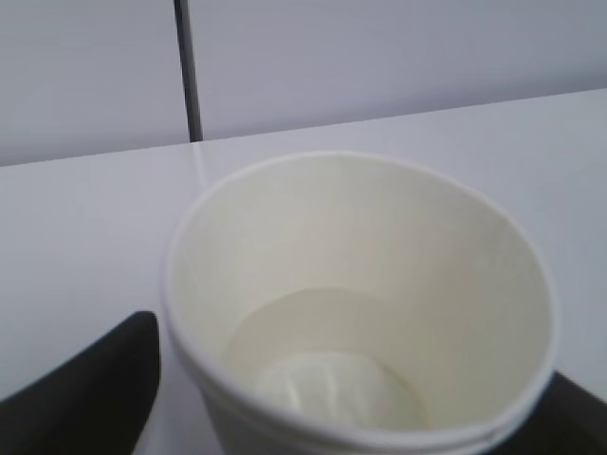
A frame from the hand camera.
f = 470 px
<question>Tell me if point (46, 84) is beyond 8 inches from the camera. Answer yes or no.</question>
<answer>Yes.</answer>
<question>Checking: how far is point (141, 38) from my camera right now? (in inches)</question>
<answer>10.2 inches.</answer>
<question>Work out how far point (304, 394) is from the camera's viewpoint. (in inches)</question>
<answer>6.1 inches.</answer>
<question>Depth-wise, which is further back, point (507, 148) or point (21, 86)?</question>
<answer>Point (507, 148).</answer>
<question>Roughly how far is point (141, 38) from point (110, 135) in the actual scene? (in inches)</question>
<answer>2.5 inches.</answer>
